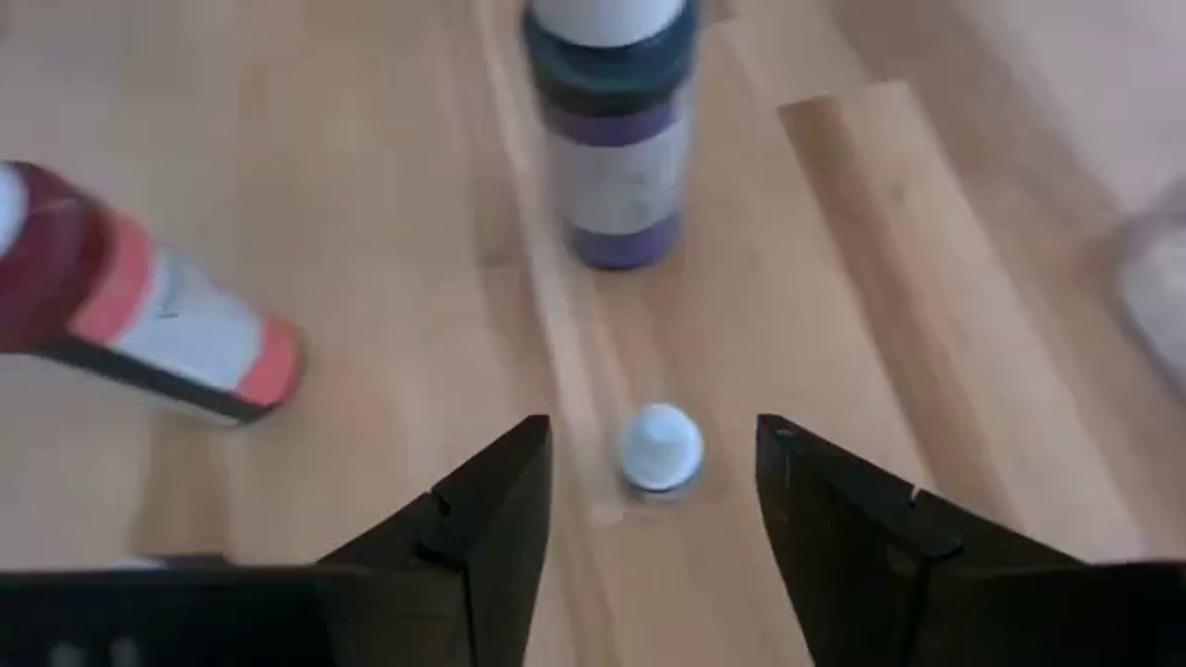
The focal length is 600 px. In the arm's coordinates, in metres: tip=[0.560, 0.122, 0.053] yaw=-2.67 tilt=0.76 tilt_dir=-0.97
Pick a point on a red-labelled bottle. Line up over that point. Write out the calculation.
Red-labelled bottle: pixel (113, 308)
Going straight down, the gripper lands at: (663, 447)
Offset right in the image ≈ -0.101 m
Offset up in the image ≈ 0.022 m
Image right, in the arm's axes = (cos(yaw), sin(yaw)) = (cos(-2.67), sin(-2.67)) = (-0.891, -0.454)
Image up, in the arm's axes = (-sin(yaw), cos(yaw)) = (0.454, -0.891)
Move = offset right × image right + offset up × image up = -0.101 × (-0.891, -0.454) + 0.022 × (0.454, -0.891) = (0.100, 0.026) m
Goal = tip + move = (0.560, 0.122) + (0.100, 0.026) = (0.660, 0.148) m
Length of the move = √(0.100² + 0.026²) = 0.103 m
Lined up before the move (within 0.02 m)? 0.103 ≥ 0.02, so no
